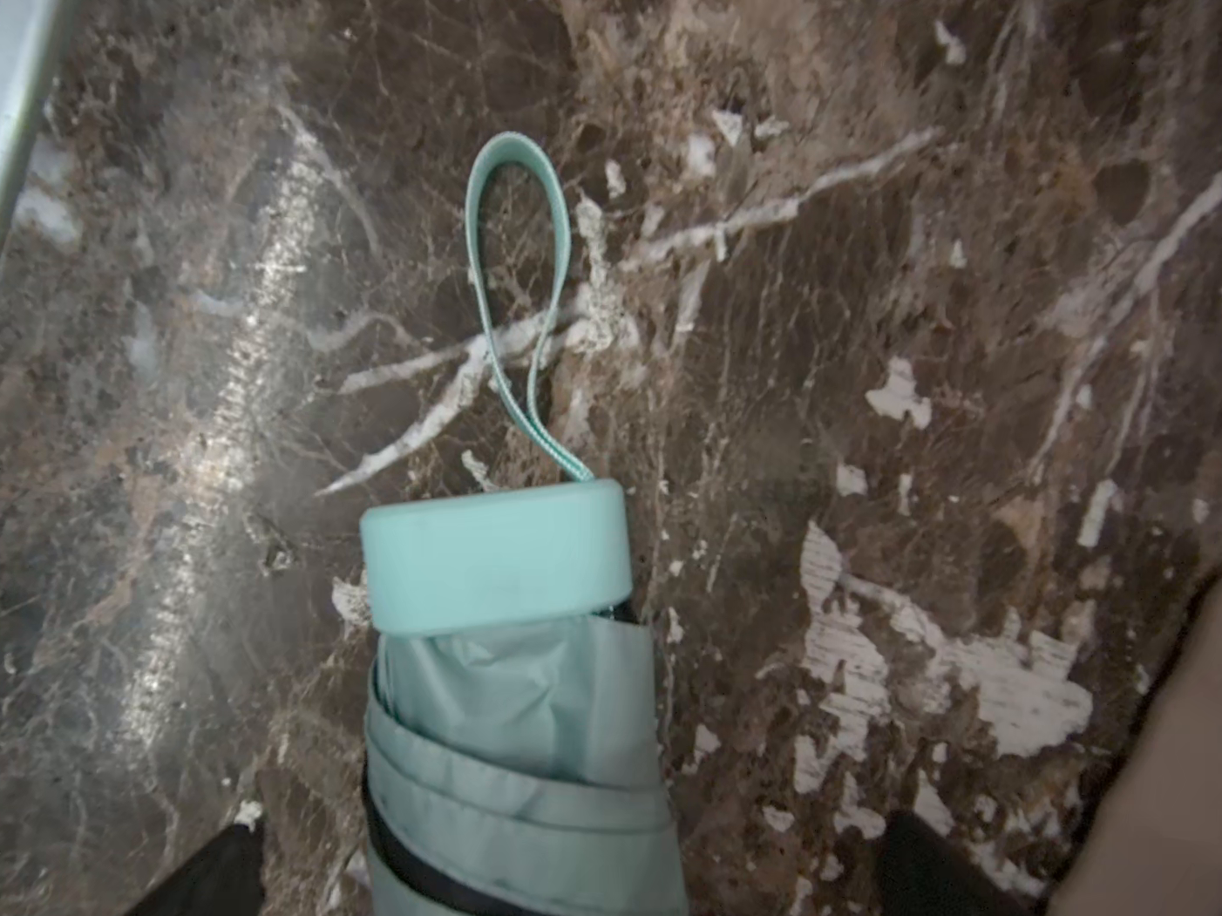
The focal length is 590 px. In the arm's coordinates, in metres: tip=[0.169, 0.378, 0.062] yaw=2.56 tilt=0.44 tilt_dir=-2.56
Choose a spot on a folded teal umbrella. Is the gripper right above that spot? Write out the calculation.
Folded teal umbrella: at (518, 768)
Spot straight below the gripper: (557, 820)
Offset right in the picture: about -0.007 m
Offset up in the picture: about 0.007 m
Picture right, in the arm's axes = (cos(yaw), sin(yaw)) = (cos(2.56), sin(2.56)) = (-0.836, 0.549)
Picture up, in the arm's axes = (-sin(yaw), cos(yaw)) = (-0.549, -0.836)
Move = offset right * picture right + offset up * picture up = -0.007 * (-0.836, 0.549) + 0.007 * (-0.549, -0.836) = (0.002, -0.010) m
Goal = tip + move = (0.169, 0.378) + (0.002, -0.010) = (0.171, 0.368) m
Distance to move = sqrt(0.002^2 + (-0.010)^2) = 0.010 m
Lined up (within 0.02 m)? 0.010 < 0.02, so yes
